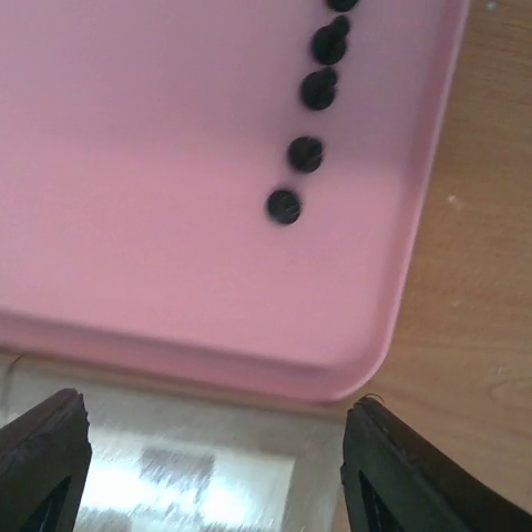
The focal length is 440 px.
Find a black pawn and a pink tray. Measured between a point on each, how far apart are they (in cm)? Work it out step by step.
Black pawn: at (329, 47), depth: about 17.7 cm
Pink tray: at (80, 161), depth: about 19.0 cm
Difference across the image: about 11.5 cm
Depth difference = 19.0 - 17.7 = 1.3 cm
Total distance = sqrt(difference across the image^2 + depth difference^2) = sqrt(11.5^2 + 1.3^2) = 11.6 cm
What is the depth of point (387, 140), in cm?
19.0
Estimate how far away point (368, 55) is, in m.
0.187
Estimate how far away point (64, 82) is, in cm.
18.7
